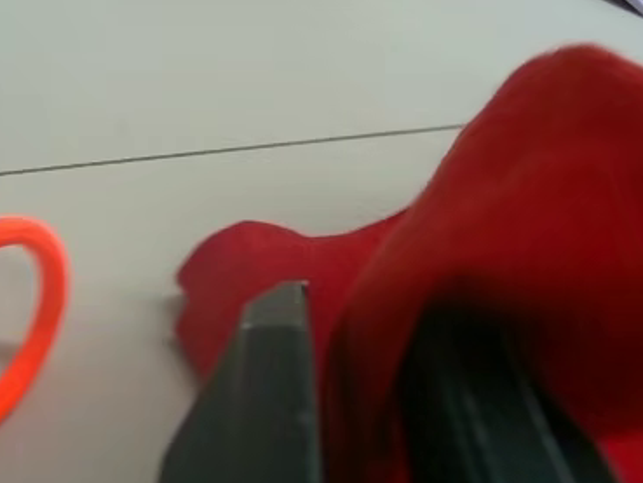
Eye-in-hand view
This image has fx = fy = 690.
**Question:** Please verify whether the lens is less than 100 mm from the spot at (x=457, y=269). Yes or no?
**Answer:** Yes

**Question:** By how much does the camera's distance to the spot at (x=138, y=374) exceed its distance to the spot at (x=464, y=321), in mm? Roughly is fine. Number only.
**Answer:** 54

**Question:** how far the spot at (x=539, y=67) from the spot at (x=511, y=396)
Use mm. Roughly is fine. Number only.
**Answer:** 39

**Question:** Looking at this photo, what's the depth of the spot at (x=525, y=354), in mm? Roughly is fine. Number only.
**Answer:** 71

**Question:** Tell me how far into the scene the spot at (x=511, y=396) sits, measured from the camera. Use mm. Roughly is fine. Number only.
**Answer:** 63

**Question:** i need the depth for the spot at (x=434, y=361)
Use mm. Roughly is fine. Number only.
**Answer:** 67

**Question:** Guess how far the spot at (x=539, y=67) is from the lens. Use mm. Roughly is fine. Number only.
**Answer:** 81

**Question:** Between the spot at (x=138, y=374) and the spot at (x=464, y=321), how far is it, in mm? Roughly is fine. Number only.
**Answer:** 74

